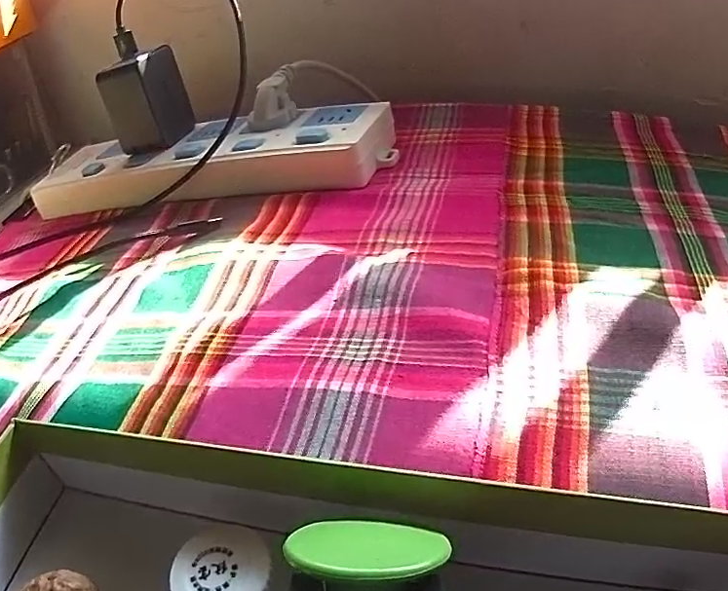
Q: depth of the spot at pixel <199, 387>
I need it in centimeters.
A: 21.0
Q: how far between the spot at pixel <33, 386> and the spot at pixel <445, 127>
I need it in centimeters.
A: 28.5
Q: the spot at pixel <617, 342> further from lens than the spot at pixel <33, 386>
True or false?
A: False.
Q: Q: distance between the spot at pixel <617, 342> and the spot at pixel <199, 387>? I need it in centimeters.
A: 14.9
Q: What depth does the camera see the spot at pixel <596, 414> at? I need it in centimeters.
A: 17.1
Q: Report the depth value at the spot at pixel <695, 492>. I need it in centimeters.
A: 14.3
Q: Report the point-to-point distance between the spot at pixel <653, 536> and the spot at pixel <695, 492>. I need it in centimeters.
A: 4.5
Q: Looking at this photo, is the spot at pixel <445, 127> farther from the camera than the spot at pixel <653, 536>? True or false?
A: True.
